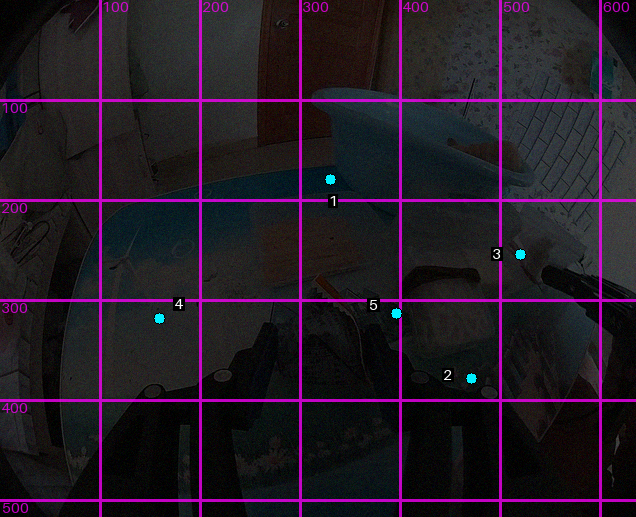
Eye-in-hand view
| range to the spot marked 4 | 13.3 cm |
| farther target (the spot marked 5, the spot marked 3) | the spot marked 3 |
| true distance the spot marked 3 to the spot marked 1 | 24.5 cm |
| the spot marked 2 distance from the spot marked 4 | 20.7 cm |
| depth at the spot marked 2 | 12.4 cm |
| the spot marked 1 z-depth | 25.8 cm |
